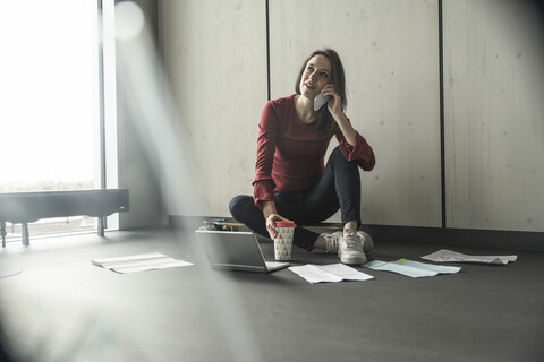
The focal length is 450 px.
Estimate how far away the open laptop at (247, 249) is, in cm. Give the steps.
Edges: (205, 255), (288, 263)
Real size ~ 35.3 cm
Size in the image = sqrt((288 - 205)**2 + (263 - 255)**2) = 83 px
Distance from the camera = focal length * real size / size in the image = 450 * 35.3 / 83 = 191.4 cm
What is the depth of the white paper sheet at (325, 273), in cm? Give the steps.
Edges: (287, 267), (374, 277)
Real size ~ 35.7 cm
Size in the image = sqrt((374 - 287)**2 + (277 - 267)**2) = 88 px
Distance from the camera = focal length * real size / size in the image = 450 * 35.7 / 88 = 182.6 cm
